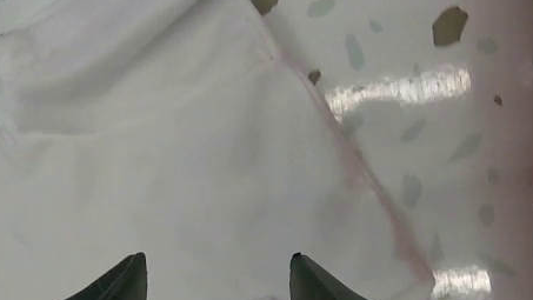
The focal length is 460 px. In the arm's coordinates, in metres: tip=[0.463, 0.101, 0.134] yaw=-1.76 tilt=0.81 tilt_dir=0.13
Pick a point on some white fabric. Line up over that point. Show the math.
White fabric: pixel (130, 157)
Spot straight below the gripper: (284, 218)
Gap right in the image: about -0.093 m
Gap up in the image: about 0.034 m
Image right, in the arm's axes = (cos(yaw), sin(yaw)) = (cos(-1.76), sin(-1.76)) = (-0.188, -0.982)
Image up, in the arm's axes = (-sin(yaw), cos(yaw)) = (0.982, -0.188)
Move = gap right * image right + gap up * image up = -0.093 * (-0.188, -0.982) + 0.034 * (0.982, -0.188) = (0.051, 0.085) m
Goal = tip + move = (0.463, 0.101) + (0.051, 0.085) = (0.514, 0.186) m
Distance to move = sqrt(0.051^2 + 0.085^2) = 0.099 m
Lined up already (within 0.02 m)? 0.099 >= 0.02, so no
